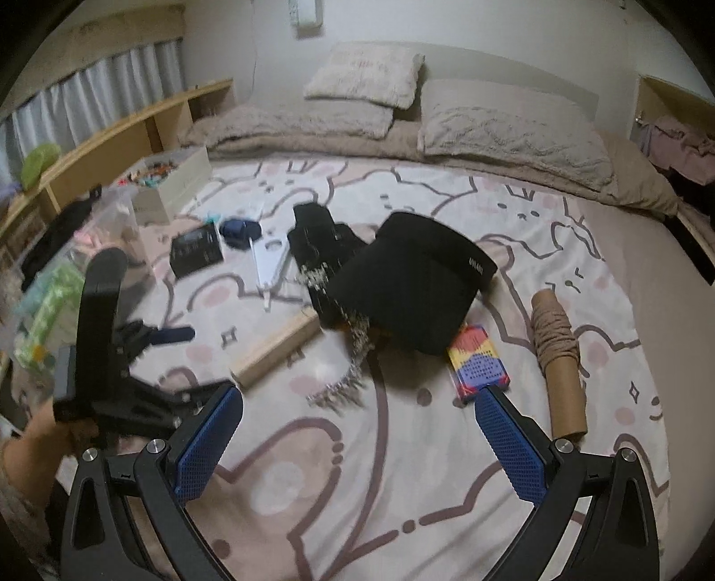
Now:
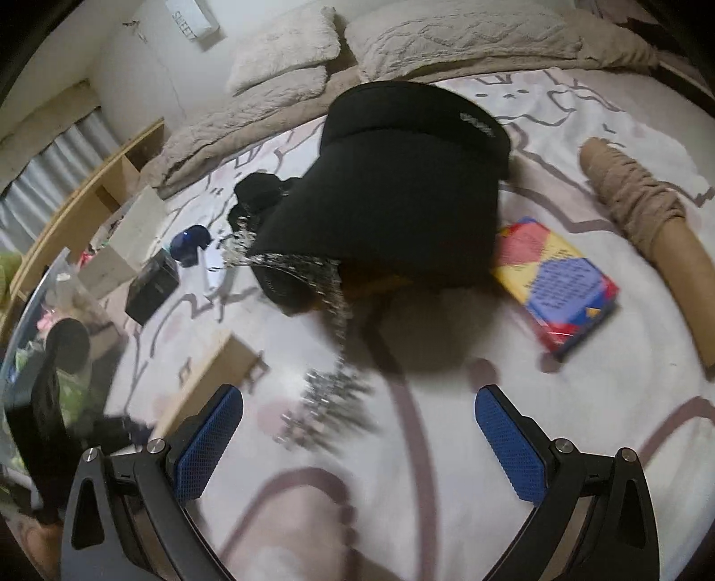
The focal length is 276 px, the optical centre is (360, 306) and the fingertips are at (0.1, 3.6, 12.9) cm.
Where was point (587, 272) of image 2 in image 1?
[496, 367]
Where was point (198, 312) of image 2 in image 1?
[244, 294]
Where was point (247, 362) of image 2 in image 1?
[291, 348]
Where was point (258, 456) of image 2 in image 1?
[289, 405]
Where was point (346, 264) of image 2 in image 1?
[373, 320]
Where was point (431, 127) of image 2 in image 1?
[448, 262]
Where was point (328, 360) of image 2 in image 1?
[344, 363]
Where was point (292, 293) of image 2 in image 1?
[332, 316]
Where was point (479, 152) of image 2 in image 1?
[469, 282]
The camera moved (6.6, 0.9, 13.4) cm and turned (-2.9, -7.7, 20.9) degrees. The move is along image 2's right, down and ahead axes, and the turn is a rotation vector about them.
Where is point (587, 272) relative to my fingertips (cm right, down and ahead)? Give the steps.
Same point in image 1: (496, 367)
Lens distortion: too large to triangulate
Depth ≈ 11.9 cm
Right of the camera ≈ 13.3 cm
Down from the camera ≈ -2.0 cm
From the fingertips = (right, down, depth) - fingertips = (13.3, -2.0, 11.9) - (0.1, 3.6, 12.9) = (13.2, -5.6, -1.0) cm
Between the fingers? no
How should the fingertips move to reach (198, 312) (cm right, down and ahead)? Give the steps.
Same point in image 1: (244, 294)
Lens distortion: too large to triangulate
Depth ≈ 27.7 cm
Right of the camera ≈ -18.5 cm
Down from the camera ≈ 0.7 cm
From the fingertips = (right, down, depth) - fingertips = (-18.5, 0.7, 27.7) - (0.1, 3.6, 12.9) = (-18.6, -2.9, 14.8) cm
Between the fingers? no
